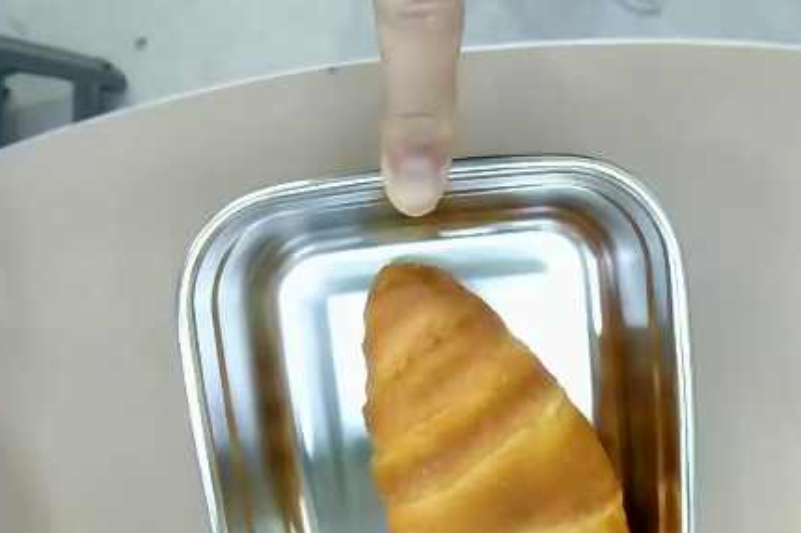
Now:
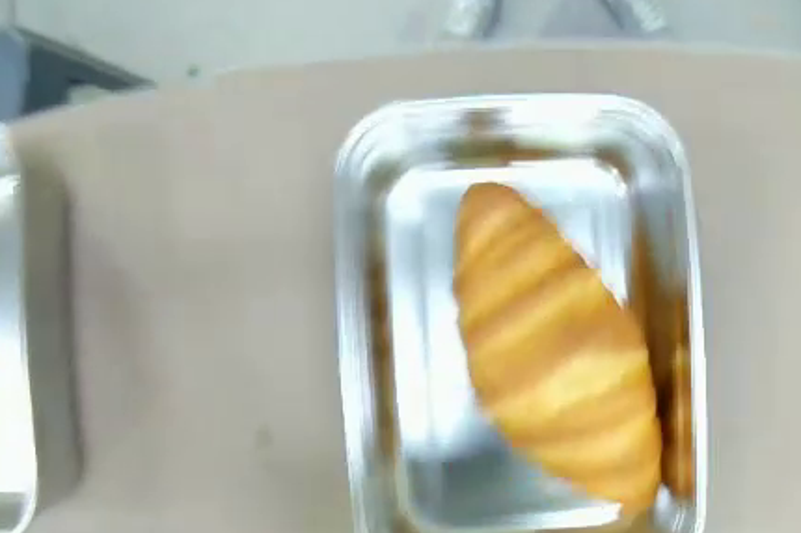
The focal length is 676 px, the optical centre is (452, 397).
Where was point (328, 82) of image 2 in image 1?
[194, 128]
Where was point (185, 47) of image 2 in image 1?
[130, 18]
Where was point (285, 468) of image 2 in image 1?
out of view
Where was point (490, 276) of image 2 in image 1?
[409, 410]
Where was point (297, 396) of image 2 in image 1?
[195, 532]
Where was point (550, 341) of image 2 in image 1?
[490, 508]
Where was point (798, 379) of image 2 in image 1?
out of view
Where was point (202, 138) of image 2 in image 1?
[49, 216]
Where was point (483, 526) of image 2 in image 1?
out of view
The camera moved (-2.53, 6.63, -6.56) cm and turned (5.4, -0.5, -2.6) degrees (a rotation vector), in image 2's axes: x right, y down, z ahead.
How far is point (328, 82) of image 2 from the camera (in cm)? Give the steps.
In image 1: (194, 128)
Lens distortion: too large to triangulate
Estimated depth ~ 27.6 cm
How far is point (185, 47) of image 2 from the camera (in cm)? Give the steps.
In image 1: (130, 18)
Lens distortion: too large to triangulate
Estimated depth ~ 115.7 cm
